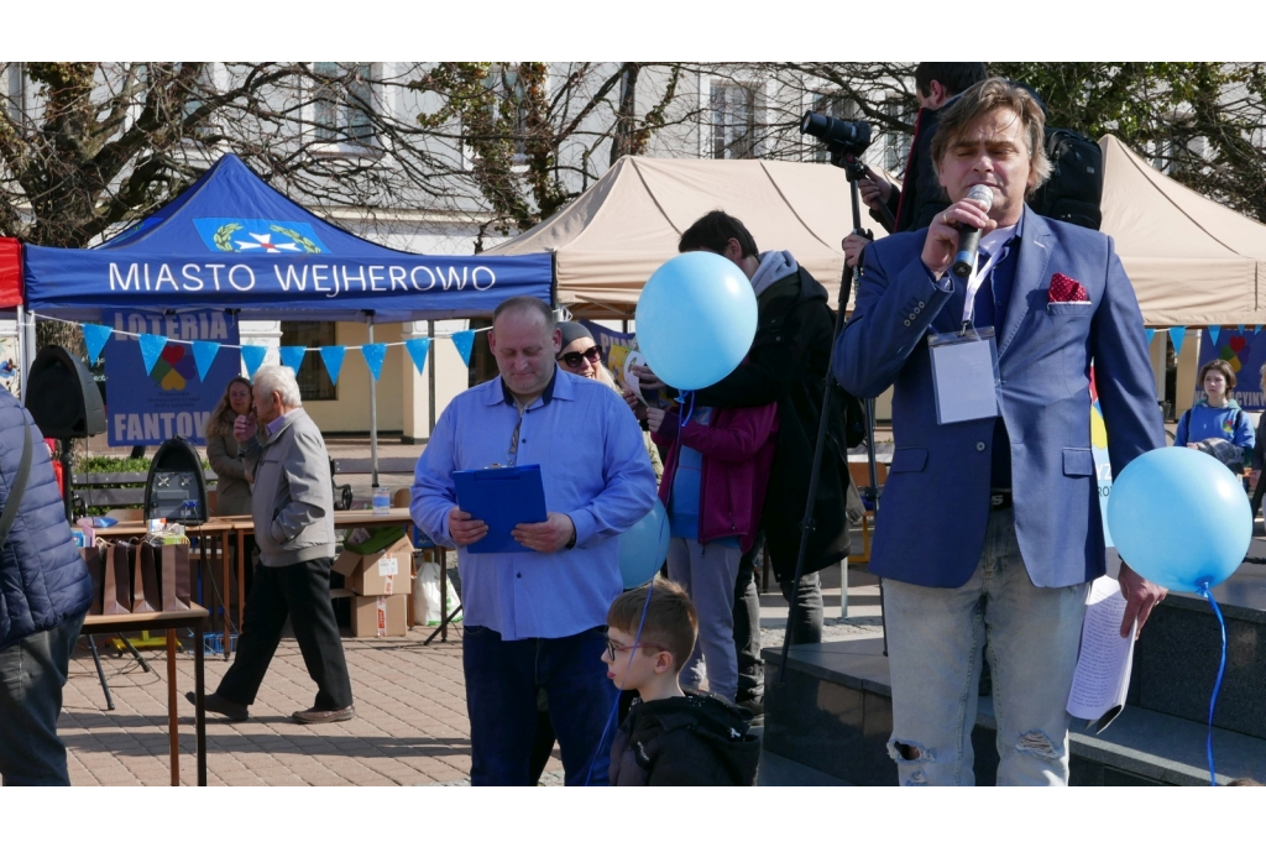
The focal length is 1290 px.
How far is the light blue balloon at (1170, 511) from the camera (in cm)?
252.9
